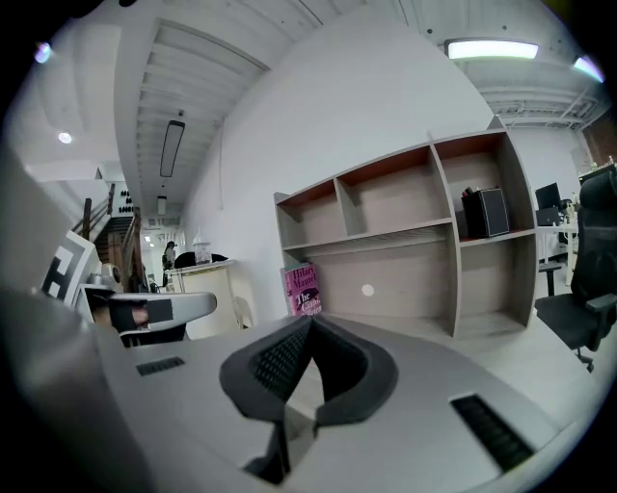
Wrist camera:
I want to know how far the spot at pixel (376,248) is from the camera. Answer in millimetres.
517

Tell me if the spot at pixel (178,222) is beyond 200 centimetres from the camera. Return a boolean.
True

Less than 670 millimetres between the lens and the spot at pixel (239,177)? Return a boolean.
False

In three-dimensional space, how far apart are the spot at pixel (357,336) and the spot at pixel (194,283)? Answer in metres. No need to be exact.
0.89

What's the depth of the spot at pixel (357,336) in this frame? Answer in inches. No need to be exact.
3

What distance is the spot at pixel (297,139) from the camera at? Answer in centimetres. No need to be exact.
70

